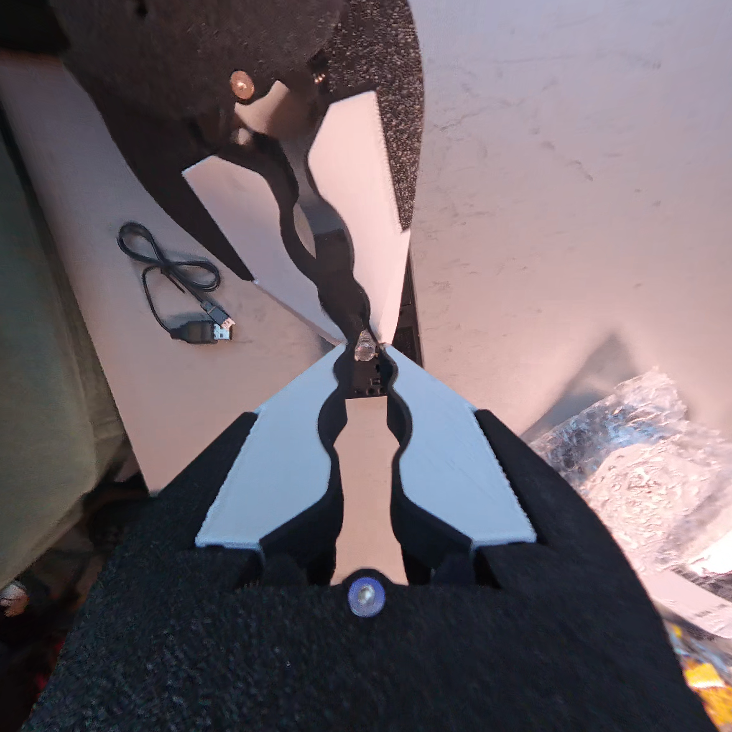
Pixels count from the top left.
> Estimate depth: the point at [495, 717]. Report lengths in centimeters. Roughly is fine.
The point at [495, 717] sits about 4 centimeters away.
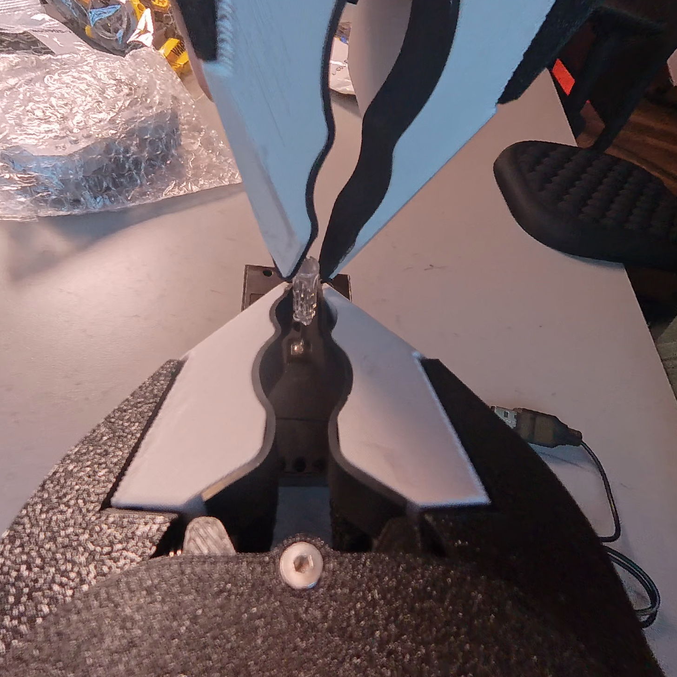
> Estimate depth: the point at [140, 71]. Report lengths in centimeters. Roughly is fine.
The point at [140, 71] sits about 22 centimeters away.
